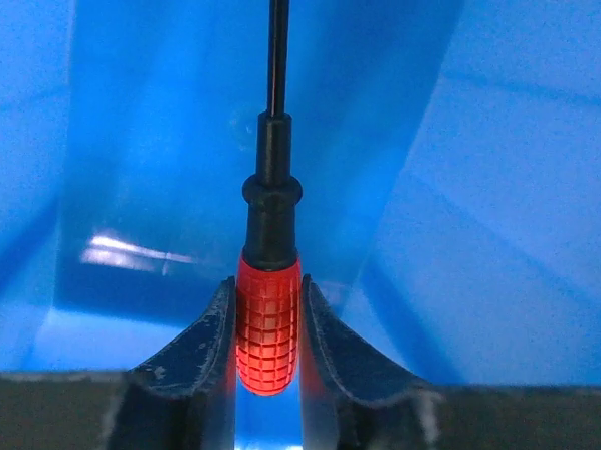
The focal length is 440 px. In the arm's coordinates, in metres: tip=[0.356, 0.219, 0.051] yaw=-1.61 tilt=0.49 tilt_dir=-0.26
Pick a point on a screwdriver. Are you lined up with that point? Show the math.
Screwdriver: at (267, 268)
Spot straight below the gripper: (271, 290)
Gap right in the image ≈ -0.003 m
Gap up in the image ≈ 0.019 m
Image right, in the arm's axes = (cos(yaw), sin(yaw)) = (cos(-1.61), sin(-1.61)) = (-0.039, -0.999)
Image up, in the arm's axes = (-sin(yaw), cos(yaw)) = (0.999, -0.039)
Move = gap right * image right + gap up * image up = -0.003 * (-0.039, -0.999) + 0.019 * (0.999, -0.039) = (0.019, 0.002) m
New position = tip + move = (0.356, 0.219) + (0.019, 0.002) = (0.375, 0.221) m
Distance to move = sqrt(0.019^2 + 0.002^2) = 0.019 m
Lined up (within 0.02 m)? 0.019 < 0.02, so yes
